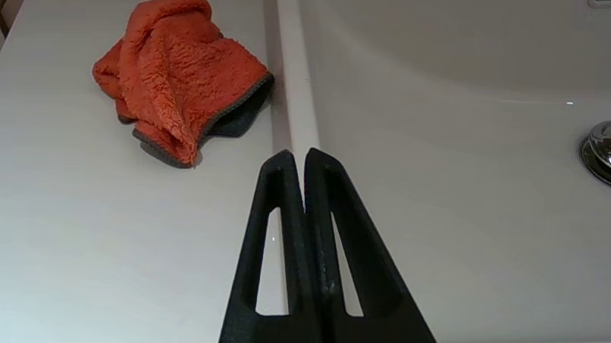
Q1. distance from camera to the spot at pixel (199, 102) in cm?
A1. 32.7

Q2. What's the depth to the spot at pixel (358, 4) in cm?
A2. 43.9

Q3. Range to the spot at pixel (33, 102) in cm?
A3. 35.4

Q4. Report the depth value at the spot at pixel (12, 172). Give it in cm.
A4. 31.2

